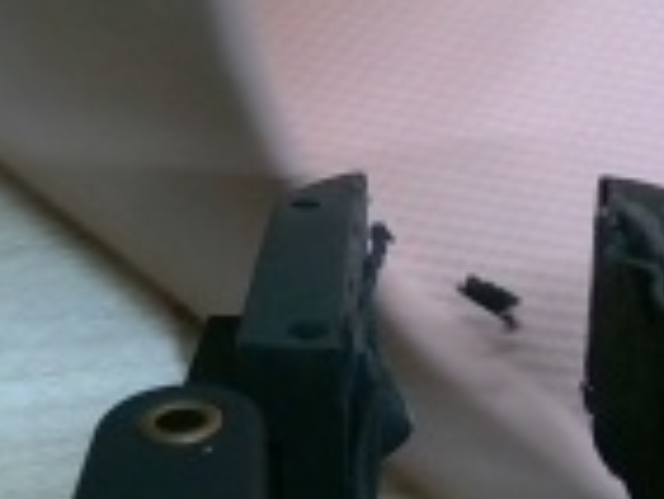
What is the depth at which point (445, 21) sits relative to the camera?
0.156 meters

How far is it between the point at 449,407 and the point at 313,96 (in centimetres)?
4.9

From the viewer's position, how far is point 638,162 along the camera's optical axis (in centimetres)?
15.6

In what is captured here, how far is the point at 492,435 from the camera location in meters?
0.130

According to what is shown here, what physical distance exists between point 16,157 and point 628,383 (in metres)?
0.082

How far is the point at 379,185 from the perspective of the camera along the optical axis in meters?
0.145

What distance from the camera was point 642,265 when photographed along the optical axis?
0.299ft

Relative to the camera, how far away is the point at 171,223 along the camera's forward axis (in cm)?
12.7

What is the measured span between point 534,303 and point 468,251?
1.1cm

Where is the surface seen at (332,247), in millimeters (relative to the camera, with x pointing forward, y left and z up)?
(90, 0, 0)

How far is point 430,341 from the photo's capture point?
12.6cm

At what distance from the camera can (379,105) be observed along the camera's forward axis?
0.149 meters

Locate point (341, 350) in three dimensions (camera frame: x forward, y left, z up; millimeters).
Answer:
(76, -1, -7)

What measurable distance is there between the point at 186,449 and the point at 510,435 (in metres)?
0.069

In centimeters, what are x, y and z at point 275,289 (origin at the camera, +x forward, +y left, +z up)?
(8.3, 0.4, -0.3)

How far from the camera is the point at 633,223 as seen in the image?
0.096 metres
